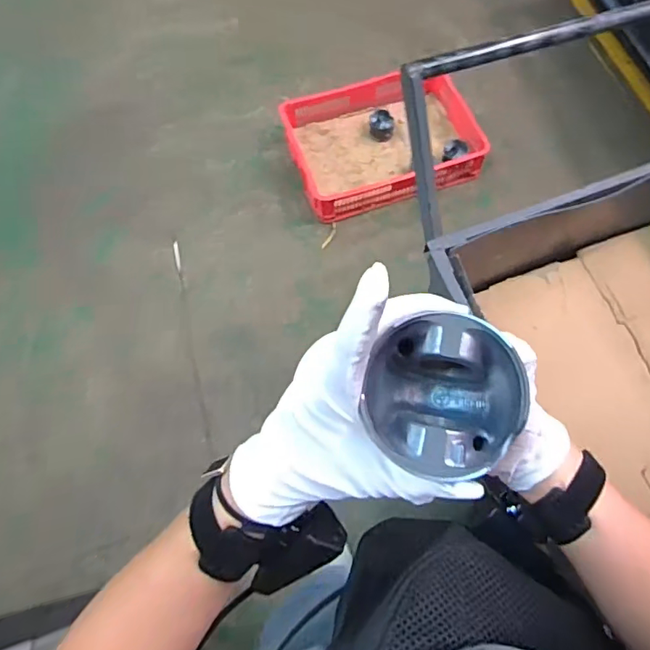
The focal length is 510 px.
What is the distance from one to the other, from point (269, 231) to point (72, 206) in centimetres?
68.4

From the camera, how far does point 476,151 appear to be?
155.5 centimetres

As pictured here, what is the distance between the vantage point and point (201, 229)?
5.659 ft

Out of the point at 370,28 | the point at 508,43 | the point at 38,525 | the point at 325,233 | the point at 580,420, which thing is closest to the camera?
the point at 508,43

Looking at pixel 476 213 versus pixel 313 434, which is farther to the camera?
pixel 476 213

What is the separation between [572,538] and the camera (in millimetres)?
361

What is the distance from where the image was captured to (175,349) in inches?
62.39

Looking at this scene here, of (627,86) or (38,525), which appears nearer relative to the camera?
(38,525)

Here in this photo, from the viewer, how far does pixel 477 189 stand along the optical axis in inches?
63.64

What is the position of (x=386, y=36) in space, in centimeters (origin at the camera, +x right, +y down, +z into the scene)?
(24.3, -116.1, 191.1)

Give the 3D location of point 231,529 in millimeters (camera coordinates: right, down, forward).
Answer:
(-54, 122, 343)

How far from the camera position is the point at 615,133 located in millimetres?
1667

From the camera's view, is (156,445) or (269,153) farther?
(269,153)

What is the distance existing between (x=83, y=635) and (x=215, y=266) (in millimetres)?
1358

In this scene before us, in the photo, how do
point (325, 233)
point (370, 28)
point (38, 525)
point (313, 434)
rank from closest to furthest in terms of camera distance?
1. point (313, 434)
2. point (38, 525)
3. point (325, 233)
4. point (370, 28)

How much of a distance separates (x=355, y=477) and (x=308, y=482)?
3.3cm

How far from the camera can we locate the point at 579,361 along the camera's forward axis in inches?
43.73

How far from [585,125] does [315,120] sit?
38.75 inches

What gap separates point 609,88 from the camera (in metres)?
1.649

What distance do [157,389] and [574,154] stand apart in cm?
159.0

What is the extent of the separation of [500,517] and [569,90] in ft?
5.878

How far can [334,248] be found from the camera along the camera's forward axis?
5.401 ft

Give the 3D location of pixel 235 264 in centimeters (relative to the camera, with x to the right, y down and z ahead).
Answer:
(-27.6, -20.2, 166.5)
